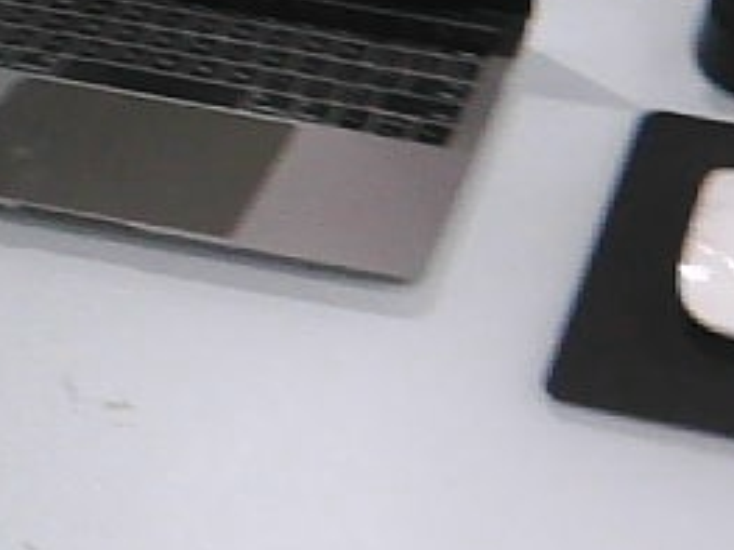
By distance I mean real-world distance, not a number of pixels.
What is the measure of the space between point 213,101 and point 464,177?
0.127 meters

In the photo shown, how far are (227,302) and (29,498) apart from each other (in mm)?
116

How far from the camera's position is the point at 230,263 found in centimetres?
59.0

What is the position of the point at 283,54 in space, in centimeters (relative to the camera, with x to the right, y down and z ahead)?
(-4.0, -10.8, 69.0)

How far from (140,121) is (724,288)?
0.911ft

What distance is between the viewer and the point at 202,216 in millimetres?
599

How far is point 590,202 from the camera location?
618 mm

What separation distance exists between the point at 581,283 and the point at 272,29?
22.9 centimetres

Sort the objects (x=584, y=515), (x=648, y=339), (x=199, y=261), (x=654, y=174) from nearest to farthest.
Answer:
(x=584, y=515) → (x=648, y=339) → (x=199, y=261) → (x=654, y=174)

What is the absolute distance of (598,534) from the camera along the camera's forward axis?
1.576 ft

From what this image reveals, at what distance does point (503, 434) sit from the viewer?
516 millimetres

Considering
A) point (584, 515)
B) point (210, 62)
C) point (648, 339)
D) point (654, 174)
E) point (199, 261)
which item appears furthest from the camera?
point (210, 62)

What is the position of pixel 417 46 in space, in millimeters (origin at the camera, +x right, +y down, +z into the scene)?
(26, -115, 697)

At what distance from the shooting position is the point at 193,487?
503mm

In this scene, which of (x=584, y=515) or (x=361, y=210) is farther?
(x=361, y=210)

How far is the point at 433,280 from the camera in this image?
580mm

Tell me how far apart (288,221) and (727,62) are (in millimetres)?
242

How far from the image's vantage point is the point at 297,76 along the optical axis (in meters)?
0.676

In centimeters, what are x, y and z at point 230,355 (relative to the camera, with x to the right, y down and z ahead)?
(-5.3, 3.2, 55.1)

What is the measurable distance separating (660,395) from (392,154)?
178 mm

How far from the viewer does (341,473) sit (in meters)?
0.505

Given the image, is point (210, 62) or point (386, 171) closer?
point (386, 171)

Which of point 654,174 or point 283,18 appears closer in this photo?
point 654,174
